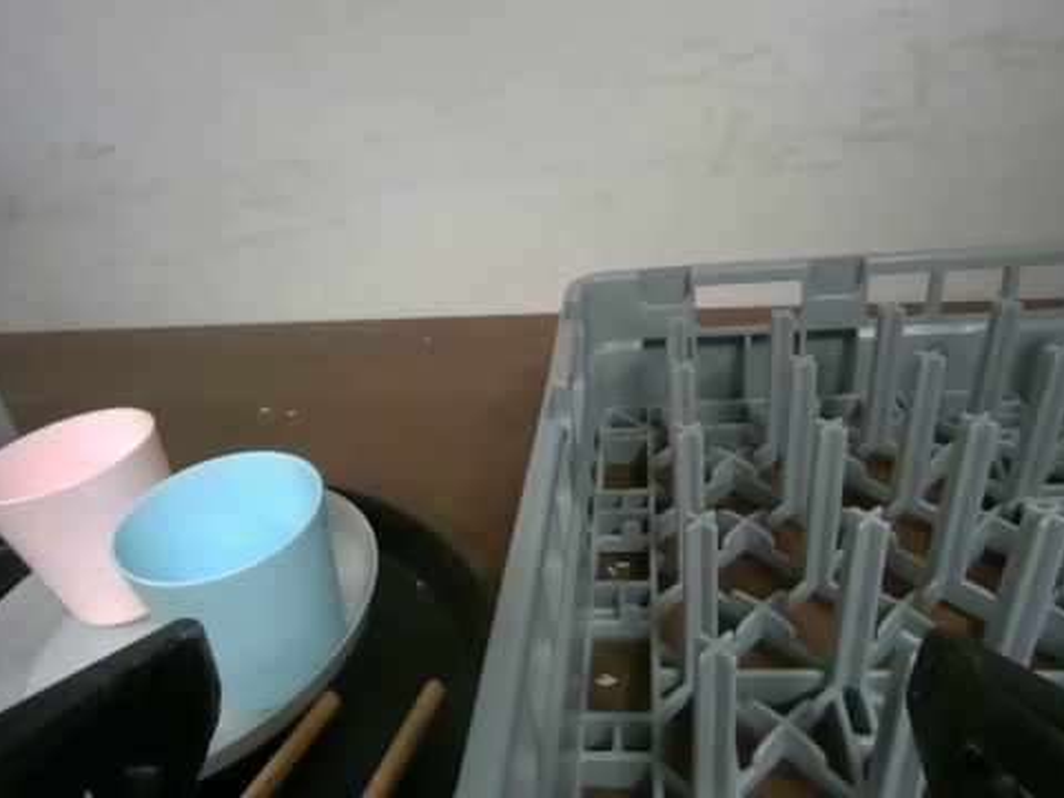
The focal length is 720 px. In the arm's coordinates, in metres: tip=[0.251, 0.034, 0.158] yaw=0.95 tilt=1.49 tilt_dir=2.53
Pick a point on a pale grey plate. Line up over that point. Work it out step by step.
Pale grey plate: at (29, 646)
Where the gripper would land: below the image
Offset right in the image ≈ -0.268 m
Offset up in the image ≈ 0.170 m
Image right, in the arm's axes = (cos(yaw), sin(yaw)) = (cos(0.95), sin(0.95)) = (0.582, 0.813)
Image up, in the arm's axes = (-sin(yaw), cos(yaw)) = (-0.813, 0.582)
Move = offset right × image right + offset up × image up = -0.268 × (0.582, 0.813) + 0.170 × (-0.813, 0.582) = (-0.294, -0.119) m
New position = tip + move = (0.251, 0.034) + (-0.294, -0.119) = (-0.043, -0.085) m
Distance to move = √((-0.294)² + (-0.119)²) = 0.317 m
Lined up before the move (within 0.02 m)? 0.317 ≥ 0.02, so no
